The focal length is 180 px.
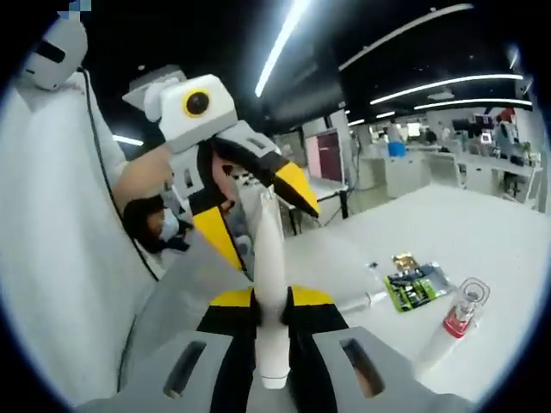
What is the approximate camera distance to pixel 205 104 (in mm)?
138

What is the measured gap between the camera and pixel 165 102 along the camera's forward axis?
0.120m

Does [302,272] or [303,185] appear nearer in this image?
[303,185]

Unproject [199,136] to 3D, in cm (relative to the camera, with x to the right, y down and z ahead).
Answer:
(-7.2, -7.1, 16.0)

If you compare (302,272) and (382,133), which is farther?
(382,133)

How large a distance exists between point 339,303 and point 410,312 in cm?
15.4

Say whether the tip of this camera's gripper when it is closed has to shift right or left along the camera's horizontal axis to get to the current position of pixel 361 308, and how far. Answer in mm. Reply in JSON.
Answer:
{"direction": "right", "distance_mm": 164}

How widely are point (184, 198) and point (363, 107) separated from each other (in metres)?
5.825

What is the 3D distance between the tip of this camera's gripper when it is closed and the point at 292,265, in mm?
403

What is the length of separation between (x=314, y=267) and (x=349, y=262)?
0.316ft

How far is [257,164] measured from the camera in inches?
6.06

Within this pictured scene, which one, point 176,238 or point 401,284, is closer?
point 401,284

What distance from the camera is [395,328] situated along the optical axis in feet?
0.691

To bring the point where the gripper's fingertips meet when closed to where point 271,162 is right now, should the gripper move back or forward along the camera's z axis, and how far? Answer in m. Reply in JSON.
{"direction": "forward", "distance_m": 0.025}

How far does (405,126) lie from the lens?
3.695m

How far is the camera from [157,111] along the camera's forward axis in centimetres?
13.8

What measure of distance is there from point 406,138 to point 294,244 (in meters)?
5.226

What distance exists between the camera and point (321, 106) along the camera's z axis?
0.579 metres

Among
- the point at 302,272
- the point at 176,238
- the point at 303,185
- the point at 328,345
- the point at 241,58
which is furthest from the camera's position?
the point at 241,58

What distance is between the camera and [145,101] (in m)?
0.128

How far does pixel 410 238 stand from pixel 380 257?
0.474 ft

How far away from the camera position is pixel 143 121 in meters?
2.937

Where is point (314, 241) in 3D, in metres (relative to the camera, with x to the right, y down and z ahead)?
(0.147, 0.116, 0.618)

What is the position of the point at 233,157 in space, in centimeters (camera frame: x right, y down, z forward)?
(-3.9, -5.0, 17.6)

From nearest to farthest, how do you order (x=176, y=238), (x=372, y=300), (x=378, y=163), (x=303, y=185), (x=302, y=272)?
(x=303, y=185), (x=372, y=300), (x=302, y=272), (x=176, y=238), (x=378, y=163)

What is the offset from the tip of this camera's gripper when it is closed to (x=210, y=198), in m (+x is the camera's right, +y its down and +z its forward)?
(-0.059, -0.063, 0.009)

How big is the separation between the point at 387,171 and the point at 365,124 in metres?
2.818
